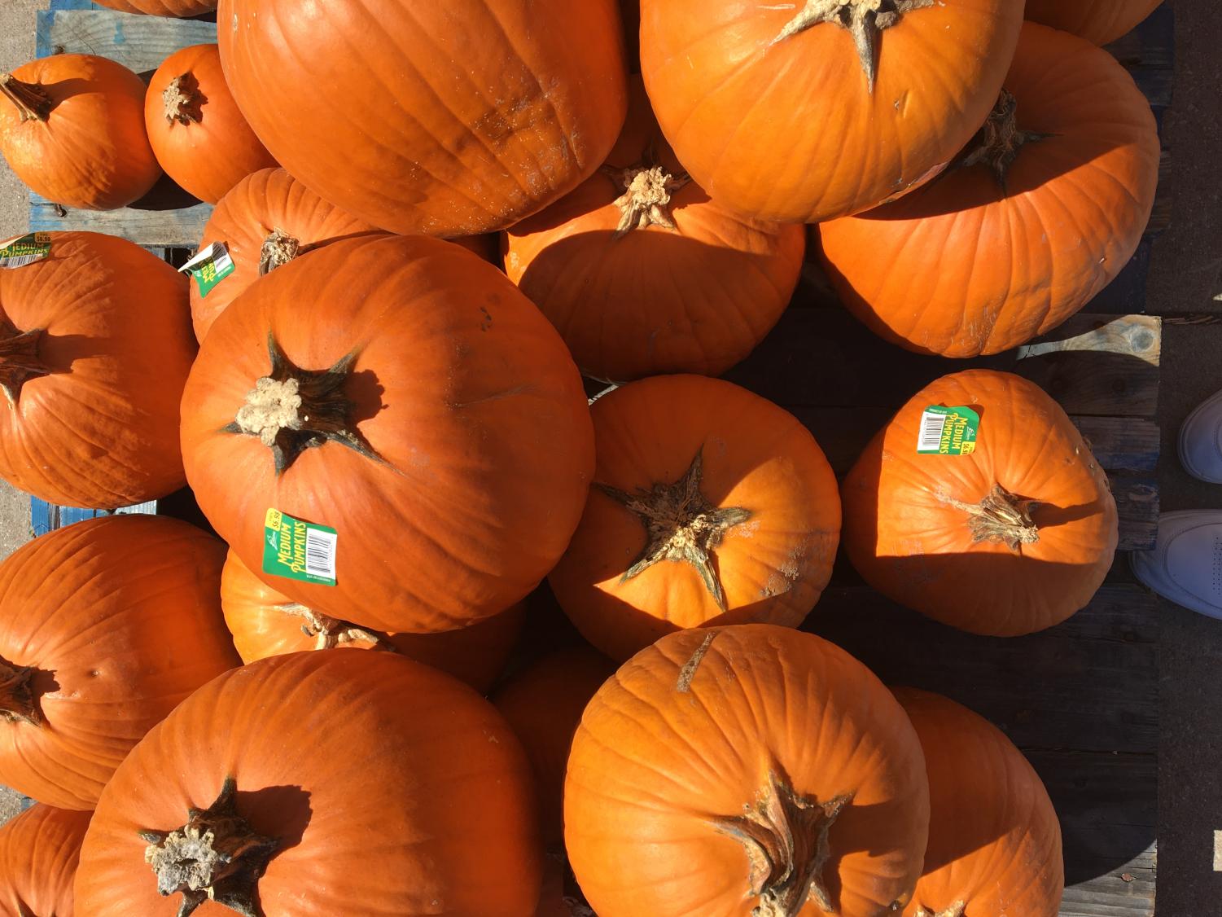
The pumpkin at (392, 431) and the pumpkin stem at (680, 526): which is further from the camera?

pumpkin stem

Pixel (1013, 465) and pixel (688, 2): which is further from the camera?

pixel (1013, 465)

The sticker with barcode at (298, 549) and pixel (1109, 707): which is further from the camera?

pixel (1109, 707)

